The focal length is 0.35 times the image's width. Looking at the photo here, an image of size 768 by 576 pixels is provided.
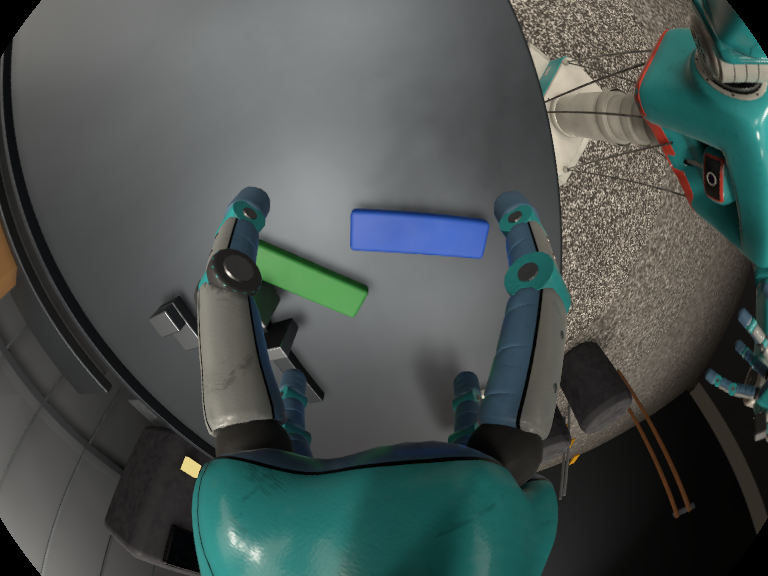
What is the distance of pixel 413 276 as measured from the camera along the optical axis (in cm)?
32.3

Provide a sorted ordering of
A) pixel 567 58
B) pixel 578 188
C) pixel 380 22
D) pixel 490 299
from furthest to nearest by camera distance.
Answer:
pixel 578 188, pixel 567 58, pixel 490 299, pixel 380 22

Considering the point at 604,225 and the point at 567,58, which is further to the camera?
the point at 604,225

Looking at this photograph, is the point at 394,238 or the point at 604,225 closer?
the point at 394,238

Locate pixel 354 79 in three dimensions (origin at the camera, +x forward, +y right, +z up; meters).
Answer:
(0.206, -0.029, 0.202)

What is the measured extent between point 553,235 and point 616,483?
5182 mm

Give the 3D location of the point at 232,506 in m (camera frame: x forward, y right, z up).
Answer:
(0.024, -0.021, -0.030)

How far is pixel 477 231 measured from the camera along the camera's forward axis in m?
0.273

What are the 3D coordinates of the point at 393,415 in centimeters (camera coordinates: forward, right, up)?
(48.4, 1.8, -24.8)

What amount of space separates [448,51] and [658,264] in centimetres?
222.2

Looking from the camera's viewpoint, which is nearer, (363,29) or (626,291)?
(363,29)

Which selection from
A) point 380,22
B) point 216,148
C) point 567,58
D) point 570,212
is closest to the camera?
point 380,22

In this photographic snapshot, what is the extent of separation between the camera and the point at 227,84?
0.643ft

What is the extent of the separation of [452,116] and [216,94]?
256 millimetres

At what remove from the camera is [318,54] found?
189mm

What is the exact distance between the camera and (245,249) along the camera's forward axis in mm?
68

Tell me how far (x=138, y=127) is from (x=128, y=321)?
38.3cm

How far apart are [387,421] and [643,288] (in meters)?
2.125

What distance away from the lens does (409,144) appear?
243 mm

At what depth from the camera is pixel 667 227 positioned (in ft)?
3.572

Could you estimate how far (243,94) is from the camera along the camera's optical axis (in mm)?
205

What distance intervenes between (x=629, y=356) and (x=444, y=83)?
9.432 ft

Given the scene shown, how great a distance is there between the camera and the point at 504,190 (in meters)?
0.265
